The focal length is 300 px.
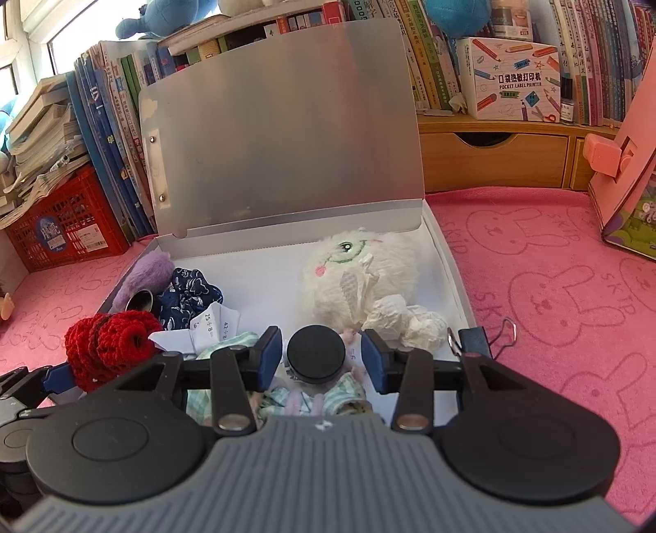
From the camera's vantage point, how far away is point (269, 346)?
110 mm

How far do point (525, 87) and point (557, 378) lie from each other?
0.298 metres

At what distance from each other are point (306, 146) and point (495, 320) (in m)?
0.236

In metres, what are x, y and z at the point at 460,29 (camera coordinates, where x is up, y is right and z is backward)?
(0.247, 0.145, -0.232)

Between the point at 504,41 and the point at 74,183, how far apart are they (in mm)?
569

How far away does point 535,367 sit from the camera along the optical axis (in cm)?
15.4

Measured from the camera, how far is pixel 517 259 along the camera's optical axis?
23.4 centimetres

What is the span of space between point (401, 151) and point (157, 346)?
264mm

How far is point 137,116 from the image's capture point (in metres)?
0.310

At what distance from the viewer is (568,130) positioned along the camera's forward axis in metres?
0.252

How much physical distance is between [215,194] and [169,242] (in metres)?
0.078

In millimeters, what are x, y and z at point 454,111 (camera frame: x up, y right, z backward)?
(185, 161, -322)

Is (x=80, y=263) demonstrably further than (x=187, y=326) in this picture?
Yes

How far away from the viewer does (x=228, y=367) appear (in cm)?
8.1

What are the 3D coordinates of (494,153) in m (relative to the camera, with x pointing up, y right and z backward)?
(0.121, 0.192, -0.292)

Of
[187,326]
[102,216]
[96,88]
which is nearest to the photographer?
[187,326]

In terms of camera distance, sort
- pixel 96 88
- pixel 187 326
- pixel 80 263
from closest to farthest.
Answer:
pixel 187 326 < pixel 96 88 < pixel 80 263

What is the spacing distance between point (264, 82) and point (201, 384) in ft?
0.977

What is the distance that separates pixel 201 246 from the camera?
319 millimetres

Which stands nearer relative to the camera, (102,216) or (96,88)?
(96,88)

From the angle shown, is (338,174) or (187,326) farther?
(338,174)

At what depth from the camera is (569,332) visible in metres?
0.164

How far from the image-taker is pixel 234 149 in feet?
1.011
